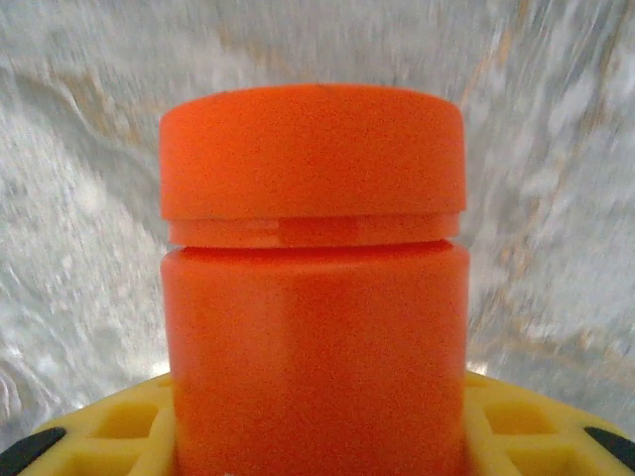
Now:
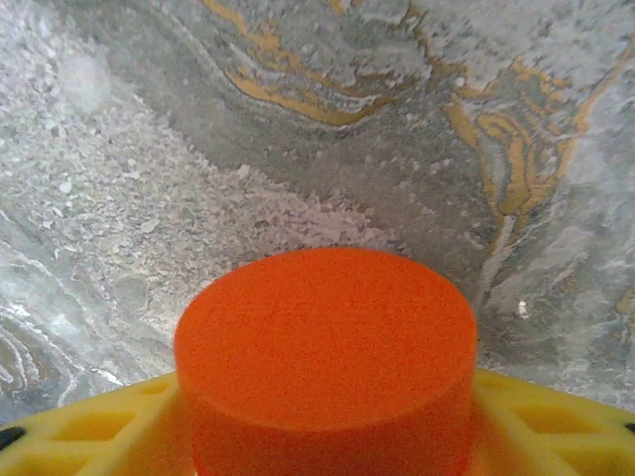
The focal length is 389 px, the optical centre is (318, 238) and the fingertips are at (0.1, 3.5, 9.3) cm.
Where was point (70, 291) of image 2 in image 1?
[59, 338]
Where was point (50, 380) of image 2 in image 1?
[29, 411]
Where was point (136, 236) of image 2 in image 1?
[113, 299]
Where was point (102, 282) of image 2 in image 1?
[85, 331]
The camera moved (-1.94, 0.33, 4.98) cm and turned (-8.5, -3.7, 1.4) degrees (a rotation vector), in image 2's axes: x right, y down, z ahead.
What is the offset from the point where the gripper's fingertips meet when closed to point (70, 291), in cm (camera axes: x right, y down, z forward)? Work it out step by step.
Match in image 1: (59, 338)
Lens distortion: small
With the camera's turn undone = (59, 338) rotated by (8.5, 3.7, -1.4) degrees = (102, 281)
Disparity in x = 102 - 70 = 32 px
Pixels from centre = 102 - 318 = -216 px
Depth = (focal length * move right - pixels from centre * move ahead) / disparity = (389 * (-1.94) - (-216) * 4.98) / 32 = (-754.66 - (-1075.68)) / 32 = 321.02 / 32 = 10.0 cm
Right of the camera = (x - centre x) * depth / focal length = (70 - 318) * 10.0 / 389 = -6.4 cm
Down from the camera = (y - centre y) * depth / focal length = (291 - 238) * 10.0 / 389 = 1.4 cm
Offset = (right, down, depth) - fingertips = (-6.4, 1.4, 10.0) - (0.1, 3.5, 9.3) = (-6.5, -2.1, 0.7) cm
Between the fingers? no
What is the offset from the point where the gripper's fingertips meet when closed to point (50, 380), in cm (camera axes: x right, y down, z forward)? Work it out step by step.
Match in image 1: (29, 411)
Lens distortion: small
With the camera's turn undone = (29, 411) rotated by (8.5, 3.7, -1.4) degrees = (83, 346)
Disparity in y = 346 - 380 = -34 px
Pixels from centre = 346 - 238 = 108 px
Depth = (focal length * move down - pixels from centre * move ahead) / disparity = (389 * 0.33 - 108 * 4.98) / (-34) = (128.37 - 537.84) / (-34) = -409.47 / (-34) = 12.0 cm
Right of the camera ~ -8.4 cm
Down from the camera ~ 4.5 cm
Offset = (right, down, depth) - fingertips = (-8.4, 4.5, 12.0) - (0.1, 3.5, 9.3) = (-8.5, 1.0, 2.7) cm
Between the fingers? no
